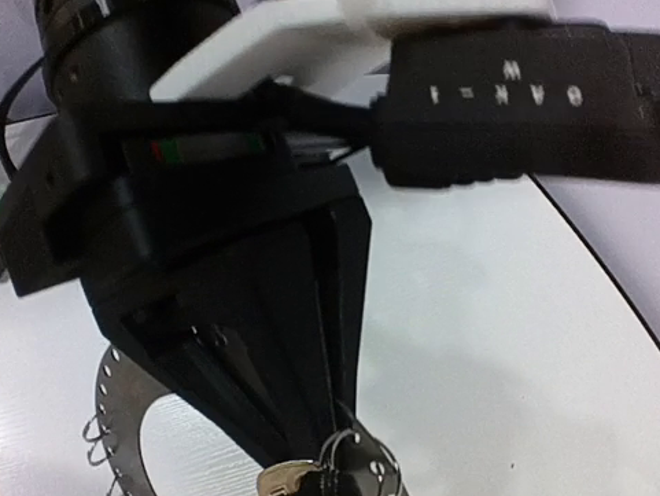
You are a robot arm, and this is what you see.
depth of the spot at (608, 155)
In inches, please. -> Maybe 2.2 in.
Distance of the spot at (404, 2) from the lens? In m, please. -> 0.062 m, roughly.
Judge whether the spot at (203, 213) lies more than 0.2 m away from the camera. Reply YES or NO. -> NO
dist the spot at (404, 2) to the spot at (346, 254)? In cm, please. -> ~6.6 cm
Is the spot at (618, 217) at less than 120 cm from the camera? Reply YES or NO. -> YES
